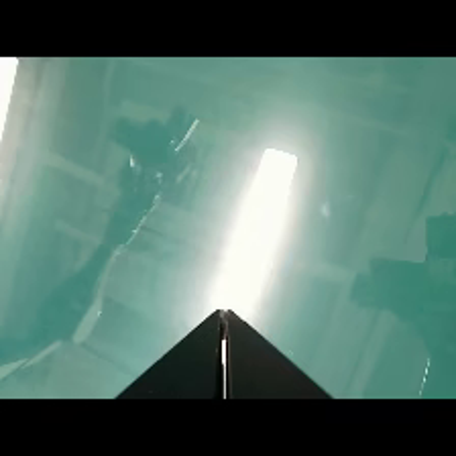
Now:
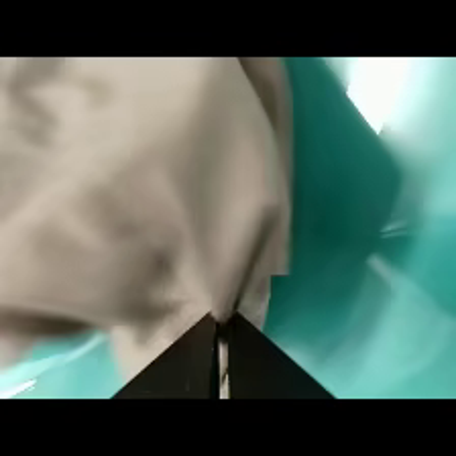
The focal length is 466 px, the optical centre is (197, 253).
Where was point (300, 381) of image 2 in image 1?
on the gripper
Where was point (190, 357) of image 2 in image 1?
on the gripper
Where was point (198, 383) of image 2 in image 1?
on the gripper
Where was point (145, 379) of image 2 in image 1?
on the gripper
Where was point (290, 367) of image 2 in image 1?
on the gripper
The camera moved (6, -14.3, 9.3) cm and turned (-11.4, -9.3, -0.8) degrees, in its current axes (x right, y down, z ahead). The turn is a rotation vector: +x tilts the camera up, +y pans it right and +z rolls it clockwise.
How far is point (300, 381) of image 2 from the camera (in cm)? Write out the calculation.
Match in image 1: it moves with the camera, so can't triangulate
Depth by eye ≈ 11.3 cm
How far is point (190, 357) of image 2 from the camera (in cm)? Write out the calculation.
Match in image 1: it moves with the camera, so can't triangulate
Depth by eye ≈ 12.5 cm
